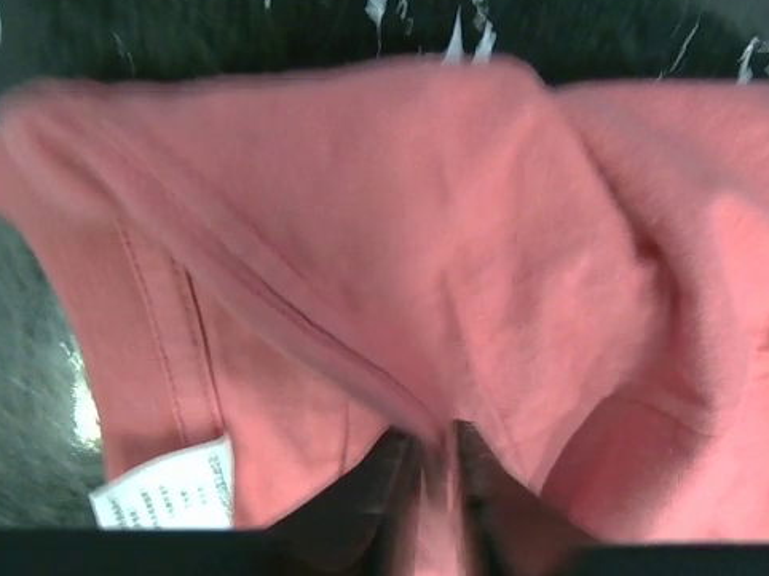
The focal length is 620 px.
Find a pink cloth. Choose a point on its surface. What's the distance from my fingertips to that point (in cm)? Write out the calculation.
Where the fingertips would meet: pixel (434, 432), depth: about 14.9 cm
Pink cloth: pixel (675, 289), depth: about 14.6 cm
Forward = object depth - fingertip depth = 14.6 - 14.9 = -0.3 cm
Right of the fingertips: about 5.7 cm
Down from the fingertips: about -3.4 cm
Total distance = sqrt(forward^2 + right^2 + down^2) = sqrt((-0.3)^2 + 5.7^2 + (-3.4)^2) = 6.6 cm
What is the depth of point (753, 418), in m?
0.191
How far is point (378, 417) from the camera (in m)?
0.164
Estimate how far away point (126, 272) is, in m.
0.136
